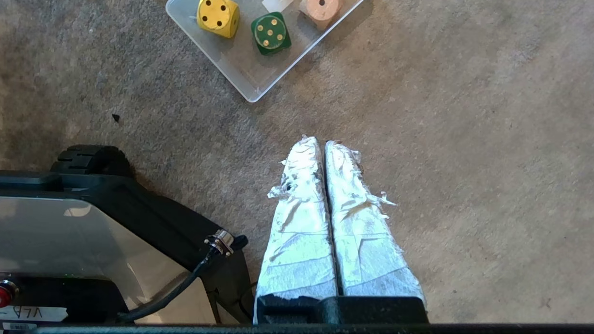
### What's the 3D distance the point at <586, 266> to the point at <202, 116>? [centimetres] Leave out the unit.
82.0

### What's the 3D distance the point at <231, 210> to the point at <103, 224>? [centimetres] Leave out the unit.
27.8

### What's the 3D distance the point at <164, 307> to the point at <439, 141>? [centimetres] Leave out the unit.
49.8

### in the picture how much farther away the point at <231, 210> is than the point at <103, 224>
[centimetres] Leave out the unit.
26.5

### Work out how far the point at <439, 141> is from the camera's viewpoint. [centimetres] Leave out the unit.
55.3

